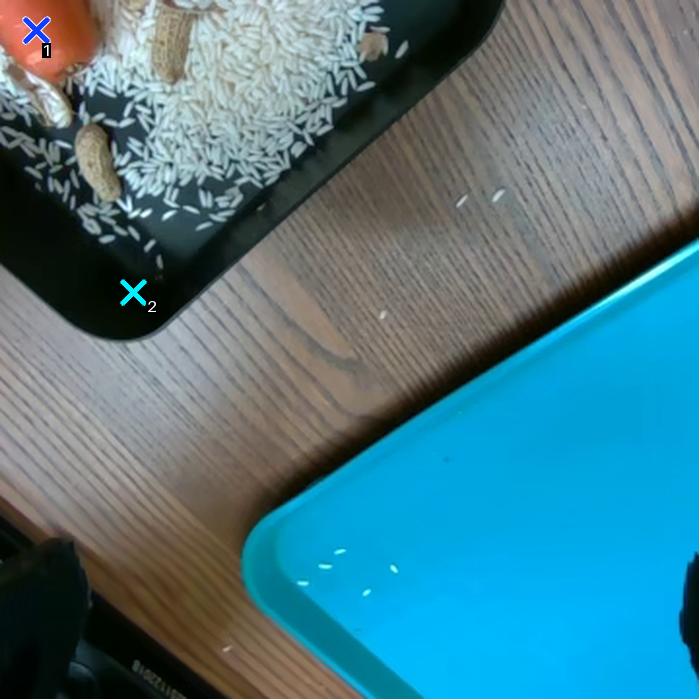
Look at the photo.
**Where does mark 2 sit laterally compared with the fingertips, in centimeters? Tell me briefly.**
Measured left/right from the fingertips, mark 2 sits 10.1 cm left.

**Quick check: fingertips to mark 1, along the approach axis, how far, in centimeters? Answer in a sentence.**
The approach depth from the fingertips to mark 1 is about 13.8 cm.

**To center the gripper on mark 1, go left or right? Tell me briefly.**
To center on mark 1, the arm must translate left.

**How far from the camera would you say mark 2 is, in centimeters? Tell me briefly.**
The camera sees mark 2 at a depth of 25.2 cm.

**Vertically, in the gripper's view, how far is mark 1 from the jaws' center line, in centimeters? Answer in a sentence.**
The up/down move of the end effector in its own frame that lines it up with mark 1 is 7.6 cm up.

